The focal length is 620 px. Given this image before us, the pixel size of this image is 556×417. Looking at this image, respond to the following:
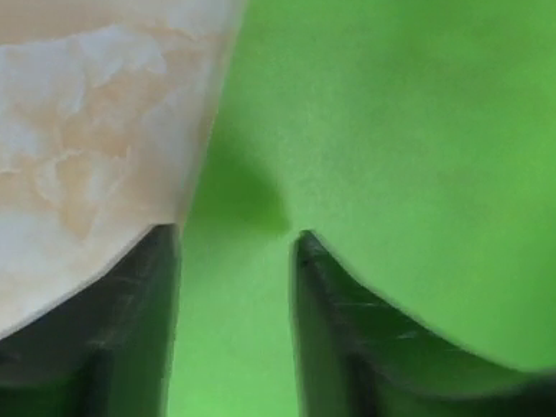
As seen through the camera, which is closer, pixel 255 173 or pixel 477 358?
pixel 477 358

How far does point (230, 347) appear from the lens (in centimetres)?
17.7

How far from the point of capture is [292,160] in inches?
6.26

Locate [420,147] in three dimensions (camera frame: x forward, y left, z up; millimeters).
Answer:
(169, -38, 17)

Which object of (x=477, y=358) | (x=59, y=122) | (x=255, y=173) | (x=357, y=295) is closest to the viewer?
(x=477, y=358)

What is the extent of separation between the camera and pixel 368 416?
68 mm

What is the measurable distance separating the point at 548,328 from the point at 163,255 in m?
0.14

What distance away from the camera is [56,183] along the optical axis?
0.469 ft

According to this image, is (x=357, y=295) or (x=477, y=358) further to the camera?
(x=357, y=295)

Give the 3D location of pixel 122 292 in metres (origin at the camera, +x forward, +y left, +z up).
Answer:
(0.101, 0.026, -0.014)

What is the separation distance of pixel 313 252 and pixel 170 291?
1.39 inches

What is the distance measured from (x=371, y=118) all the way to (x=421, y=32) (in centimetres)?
2.5

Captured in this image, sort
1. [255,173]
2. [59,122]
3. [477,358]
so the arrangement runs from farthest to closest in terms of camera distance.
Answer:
[255,173]
[59,122]
[477,358]

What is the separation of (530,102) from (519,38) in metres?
0.02

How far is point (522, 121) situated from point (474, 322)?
65 mm

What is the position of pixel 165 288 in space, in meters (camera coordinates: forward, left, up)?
(0.131, 0.024, -0.017)

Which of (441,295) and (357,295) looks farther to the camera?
(441,295)

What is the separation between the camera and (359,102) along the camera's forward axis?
0.16 metres

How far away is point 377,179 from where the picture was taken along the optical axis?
0.17 meters

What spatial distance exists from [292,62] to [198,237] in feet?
0.17

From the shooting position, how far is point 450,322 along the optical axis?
0.648 ft

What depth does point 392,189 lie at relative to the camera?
172 millimetres

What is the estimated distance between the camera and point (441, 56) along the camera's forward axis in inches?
6.31
